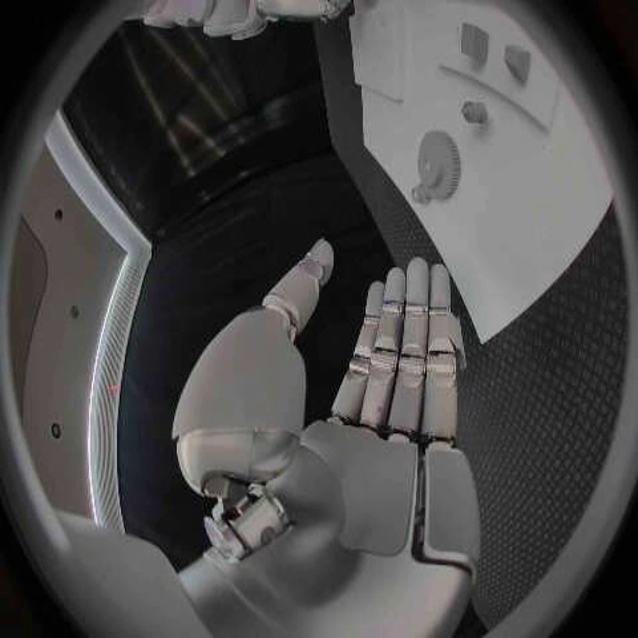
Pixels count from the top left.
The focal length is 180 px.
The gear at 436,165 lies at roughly 131 millimeters from the camera.
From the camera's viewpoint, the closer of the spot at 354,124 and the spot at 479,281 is the spot at 479,281.
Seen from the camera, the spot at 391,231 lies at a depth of 324 millimeters.
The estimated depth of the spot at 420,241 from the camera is 231 millimeters.
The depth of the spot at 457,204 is 136 millimeters.
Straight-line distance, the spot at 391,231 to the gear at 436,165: 196 millimeters.
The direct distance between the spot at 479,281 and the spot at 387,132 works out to 224 millimeters.
